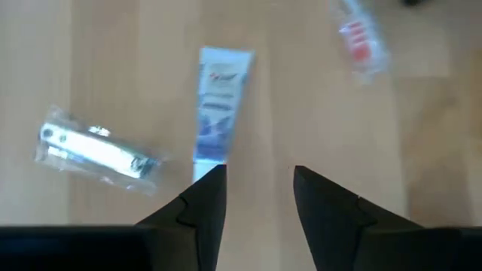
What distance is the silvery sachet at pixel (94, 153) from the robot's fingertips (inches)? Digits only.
4.6

